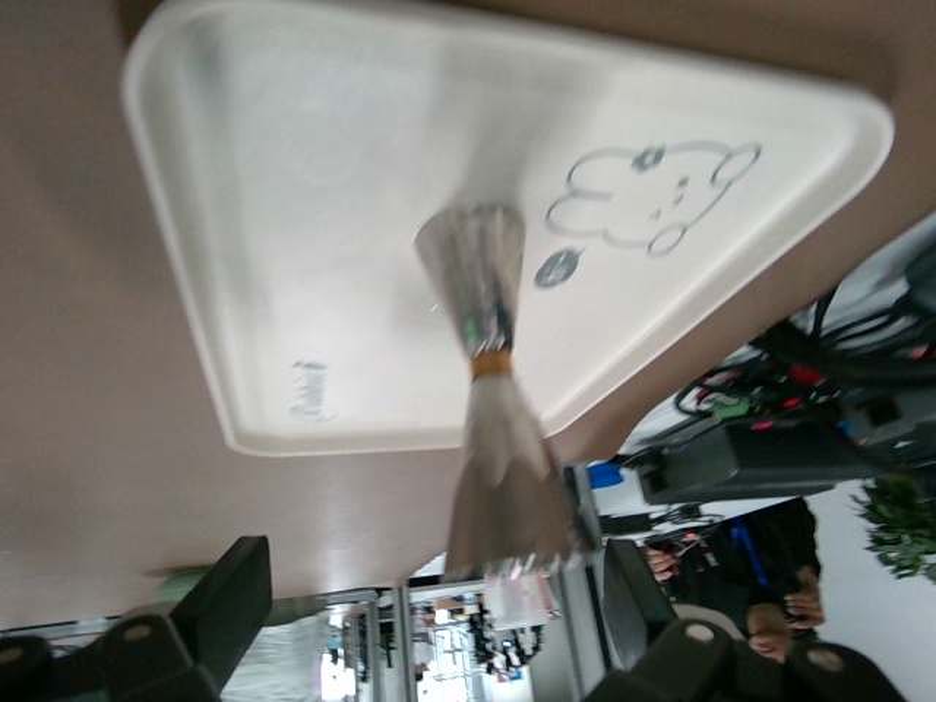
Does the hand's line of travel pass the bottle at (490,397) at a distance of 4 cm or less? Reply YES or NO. NO
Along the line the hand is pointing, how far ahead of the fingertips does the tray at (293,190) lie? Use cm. 2.1 cm.
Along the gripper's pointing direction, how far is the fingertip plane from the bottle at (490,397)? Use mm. Still 20 mm.
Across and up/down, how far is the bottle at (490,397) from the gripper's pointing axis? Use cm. Move the gripper 1.6 cm right and 4.8 cm up.
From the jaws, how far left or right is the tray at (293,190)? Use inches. 1.8 in left, approximately.
